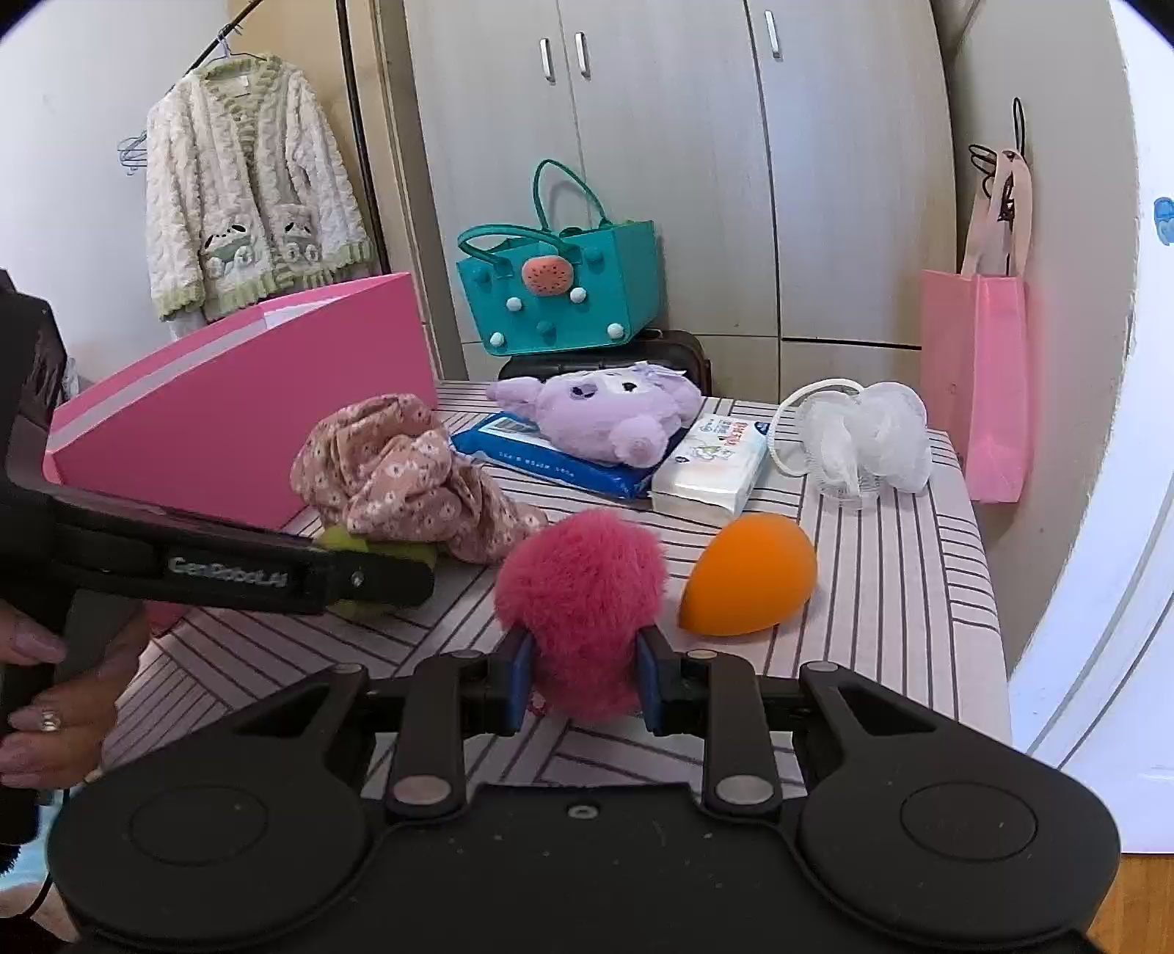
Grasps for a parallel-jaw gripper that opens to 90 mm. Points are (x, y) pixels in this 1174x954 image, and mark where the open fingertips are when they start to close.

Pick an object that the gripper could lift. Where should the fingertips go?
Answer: [[668, 560], [839, 652]]

